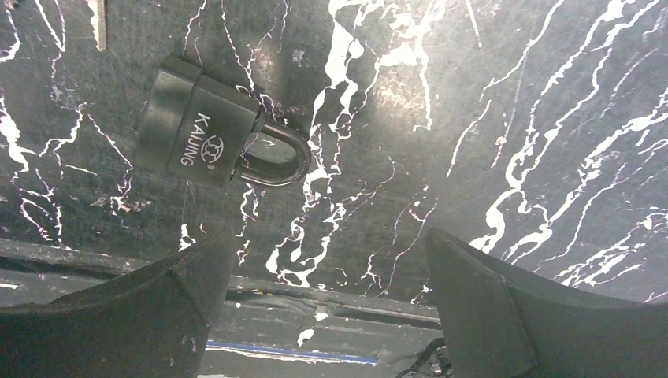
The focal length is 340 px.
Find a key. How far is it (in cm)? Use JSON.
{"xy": [101, 23], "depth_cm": 15.8}
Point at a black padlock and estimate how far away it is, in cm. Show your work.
Position in the image: (200, 120)
Opposite edges: (146, 107), (309, 160)
Span in pixels = √((309 - 146)² + (160 - 107)²) = 171 px
Actual span ≈ 8.7 cm
Distance from the camera = focal length × actual span / span in pixels = 340 × 8.7 / 171 = 17.3 cm
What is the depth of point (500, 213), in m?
0.25
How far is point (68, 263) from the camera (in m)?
0.25
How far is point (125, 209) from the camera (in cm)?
22.1
